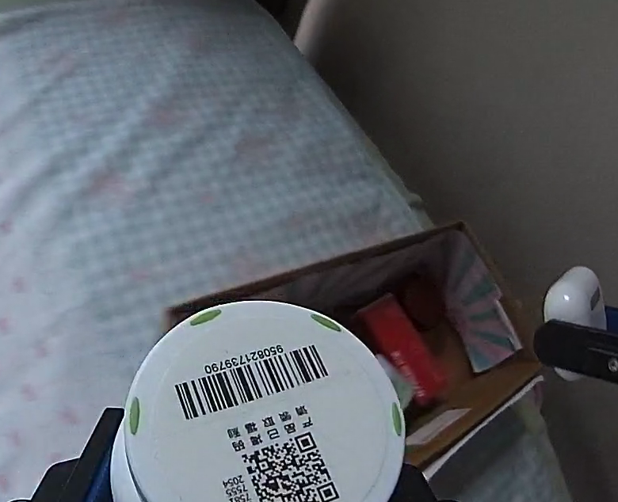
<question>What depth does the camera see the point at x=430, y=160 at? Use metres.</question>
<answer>0.79 m.</answer>
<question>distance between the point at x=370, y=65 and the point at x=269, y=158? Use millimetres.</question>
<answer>401 mm.</answer>
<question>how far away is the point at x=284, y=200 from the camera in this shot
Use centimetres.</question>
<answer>52 cm.</answer>
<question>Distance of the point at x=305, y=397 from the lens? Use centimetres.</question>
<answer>8 cm.</answer>
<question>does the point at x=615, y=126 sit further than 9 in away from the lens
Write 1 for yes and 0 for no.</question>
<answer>1</answer>
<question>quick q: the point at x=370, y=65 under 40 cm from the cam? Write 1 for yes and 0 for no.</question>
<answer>0</answer>
